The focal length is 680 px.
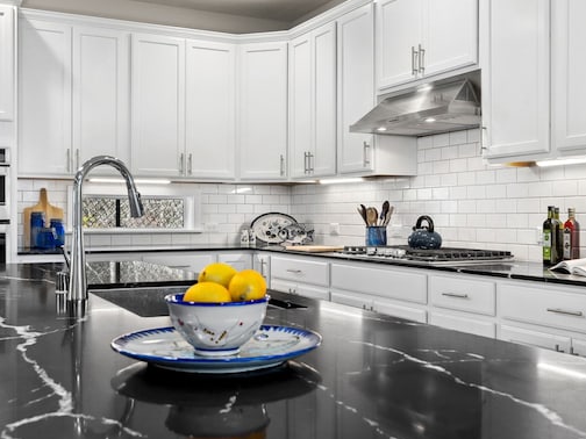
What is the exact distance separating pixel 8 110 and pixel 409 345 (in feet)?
13.4

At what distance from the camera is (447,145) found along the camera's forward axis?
14.1 ft

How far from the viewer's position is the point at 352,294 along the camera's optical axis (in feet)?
12.8

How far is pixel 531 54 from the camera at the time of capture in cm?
321

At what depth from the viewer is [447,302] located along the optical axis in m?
3.22

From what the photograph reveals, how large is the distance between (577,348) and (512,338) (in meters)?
0.33

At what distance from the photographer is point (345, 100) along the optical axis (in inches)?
185

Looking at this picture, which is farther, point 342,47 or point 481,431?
point 342,47

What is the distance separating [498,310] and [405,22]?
196cm

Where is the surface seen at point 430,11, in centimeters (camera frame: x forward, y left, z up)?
(388, -78, 118)

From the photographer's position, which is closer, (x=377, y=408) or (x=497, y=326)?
(x=377, y=408)

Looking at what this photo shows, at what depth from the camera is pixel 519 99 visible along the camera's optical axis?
3.29 meters

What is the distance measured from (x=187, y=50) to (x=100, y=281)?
3.29 meters

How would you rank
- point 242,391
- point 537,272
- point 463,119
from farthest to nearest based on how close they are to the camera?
1. point 463,119
2. point 537,272
3. point 242,391

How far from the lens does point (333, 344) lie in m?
1.25

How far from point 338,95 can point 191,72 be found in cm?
127

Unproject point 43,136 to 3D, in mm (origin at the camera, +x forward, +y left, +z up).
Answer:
(4837, 1767, 589)

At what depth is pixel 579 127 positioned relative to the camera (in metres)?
2.98

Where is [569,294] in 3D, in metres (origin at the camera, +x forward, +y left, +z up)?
(2.63, -1.06, -0.29)

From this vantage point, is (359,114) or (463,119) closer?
(463,119)

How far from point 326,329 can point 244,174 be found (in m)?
4.08

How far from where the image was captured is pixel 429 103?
12.1ft

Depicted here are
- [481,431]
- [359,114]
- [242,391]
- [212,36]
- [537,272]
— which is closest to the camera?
[481,431]
